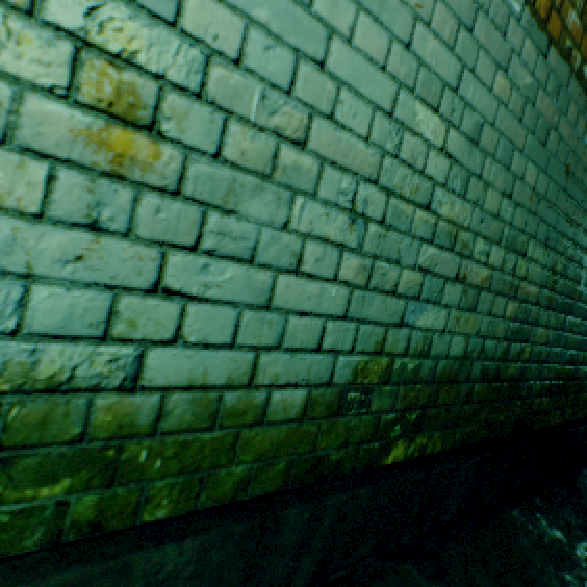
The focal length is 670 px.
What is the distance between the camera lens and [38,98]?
43.1 inches

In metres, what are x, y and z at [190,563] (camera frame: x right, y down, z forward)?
(-0.19, 0.54, 1.38)

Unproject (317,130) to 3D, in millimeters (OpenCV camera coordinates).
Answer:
(68, -375, 1571)

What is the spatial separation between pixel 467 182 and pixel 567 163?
1.02 meters

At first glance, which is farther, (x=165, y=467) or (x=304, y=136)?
(x=304, y=136)

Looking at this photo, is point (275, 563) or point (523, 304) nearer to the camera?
point (275, 563)

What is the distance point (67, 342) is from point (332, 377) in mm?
784

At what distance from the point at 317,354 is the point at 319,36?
764mm

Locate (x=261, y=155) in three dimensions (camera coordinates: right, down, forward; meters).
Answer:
(-0.05, -0.29, 1.45)

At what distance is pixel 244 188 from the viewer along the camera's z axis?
4.72 ft

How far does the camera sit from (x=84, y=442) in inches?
50.1

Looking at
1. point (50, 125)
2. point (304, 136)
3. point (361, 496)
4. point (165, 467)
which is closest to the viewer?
point (50, 125)

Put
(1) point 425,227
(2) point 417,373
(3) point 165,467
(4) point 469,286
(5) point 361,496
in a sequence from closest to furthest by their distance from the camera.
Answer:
(3) point 165,467 → (5) point 361,496 → (1) point 425,227 → (2) point 417,373 → (4) point 469,286

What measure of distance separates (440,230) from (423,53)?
1.82 feet

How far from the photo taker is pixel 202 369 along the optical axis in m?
1.45

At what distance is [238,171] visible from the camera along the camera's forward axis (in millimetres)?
1416

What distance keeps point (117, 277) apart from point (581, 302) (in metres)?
3.07

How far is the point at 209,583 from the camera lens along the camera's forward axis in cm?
143

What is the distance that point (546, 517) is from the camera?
2.81m

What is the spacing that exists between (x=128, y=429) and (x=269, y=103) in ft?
2.33

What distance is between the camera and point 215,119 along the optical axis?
1345 millimetres

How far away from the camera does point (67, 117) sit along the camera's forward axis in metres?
1.13

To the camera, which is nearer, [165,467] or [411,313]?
[165,467]
